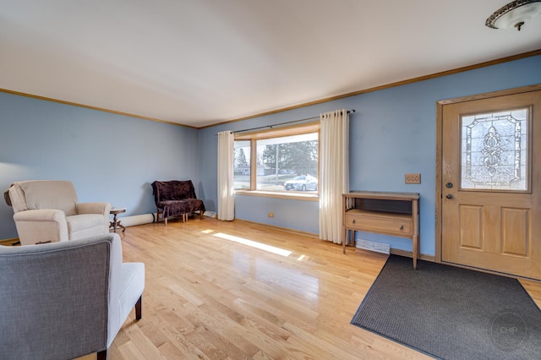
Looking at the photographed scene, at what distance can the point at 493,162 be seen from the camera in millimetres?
2469

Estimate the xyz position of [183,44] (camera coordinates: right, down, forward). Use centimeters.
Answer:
(-86, -135, 214)

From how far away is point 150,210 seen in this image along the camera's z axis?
5.08 meters

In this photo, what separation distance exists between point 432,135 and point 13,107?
621 centimetres

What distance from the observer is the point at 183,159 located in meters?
5.67

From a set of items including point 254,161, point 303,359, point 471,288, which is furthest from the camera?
point 254,161

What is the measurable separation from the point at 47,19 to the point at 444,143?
13.9 ft

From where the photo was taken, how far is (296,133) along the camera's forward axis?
441 cm

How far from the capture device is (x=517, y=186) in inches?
92.8

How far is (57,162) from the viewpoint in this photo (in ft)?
12.4

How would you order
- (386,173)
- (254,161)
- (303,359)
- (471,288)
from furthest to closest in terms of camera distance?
(254,161)
(386,173)
(471,288)
(303,359)

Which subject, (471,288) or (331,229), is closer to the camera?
(471,288)

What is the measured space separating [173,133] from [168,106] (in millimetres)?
1493

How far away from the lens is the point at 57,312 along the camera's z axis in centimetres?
99

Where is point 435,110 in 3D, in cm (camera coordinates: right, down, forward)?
(213, -90, 279)

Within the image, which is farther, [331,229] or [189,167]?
[189,167]

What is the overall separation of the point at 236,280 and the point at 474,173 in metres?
3.03

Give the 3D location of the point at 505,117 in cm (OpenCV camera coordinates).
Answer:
(263, -70, 242)

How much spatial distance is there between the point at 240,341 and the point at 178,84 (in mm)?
3179

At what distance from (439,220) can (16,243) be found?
6163mm

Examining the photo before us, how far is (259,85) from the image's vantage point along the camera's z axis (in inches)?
123

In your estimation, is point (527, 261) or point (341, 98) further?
point (341, 98)

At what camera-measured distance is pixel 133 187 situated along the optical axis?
475 centimetres
